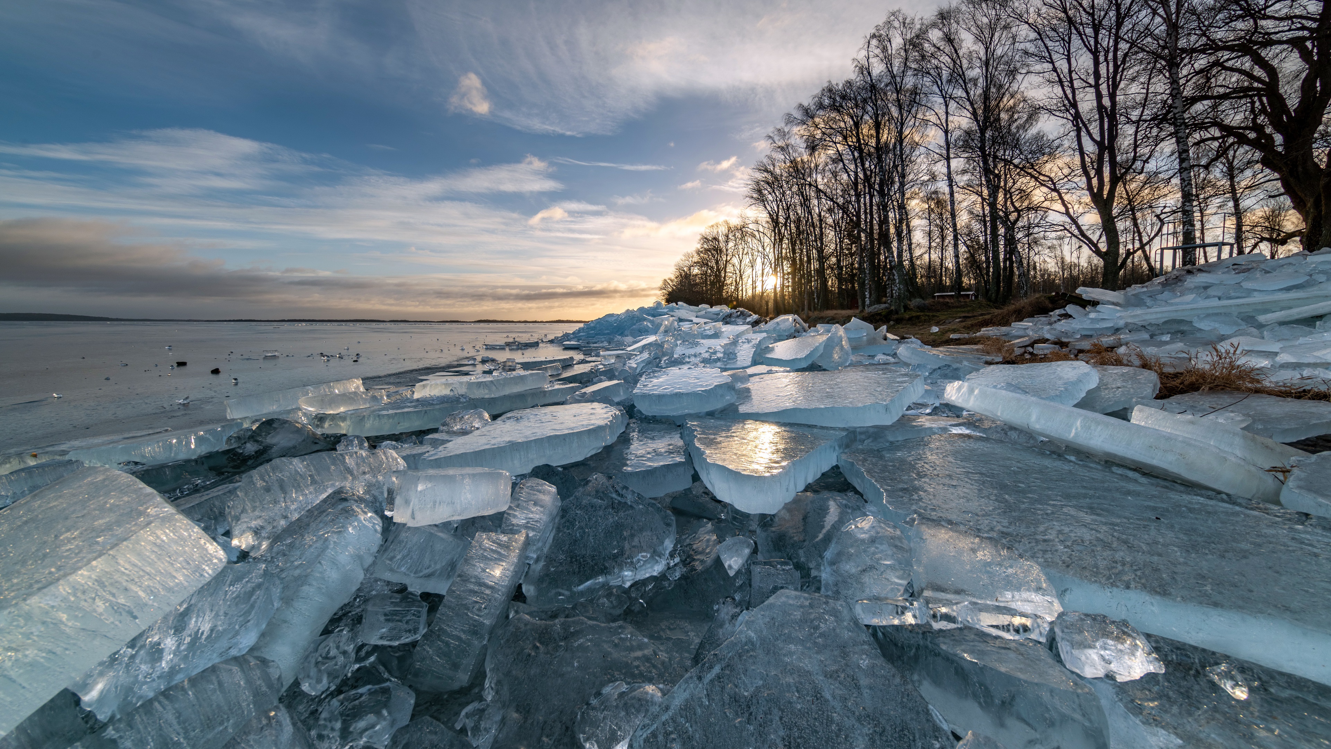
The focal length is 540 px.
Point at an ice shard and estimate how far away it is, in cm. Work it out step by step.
Position in the image: (1120, 441)
Edges: (947, 388), (1279, 489)
Apparent size = sqrt((1279 - 947)**2 + (489 - 388)**2) = 347 px
Physical size ~ 98.8 cm
Depth = focal length * physical size / apparent size = 540 * 98.8 / 347 = 153.8 cm
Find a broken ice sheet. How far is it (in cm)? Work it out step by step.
Position in the image: (183, 640)
Edges: (84, 706), (276, 581)
Apparent size = sqrt((276 - 84)**2 + (706 - 581)**2) = 229 px
Physical size ~ 39.0 cm
Depth = focal length * physical size / apparent size = 540 * 39.0 / 229 = 92.0 cm
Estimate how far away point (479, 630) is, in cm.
102.2
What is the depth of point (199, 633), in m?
0.92
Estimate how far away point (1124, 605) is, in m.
0.95
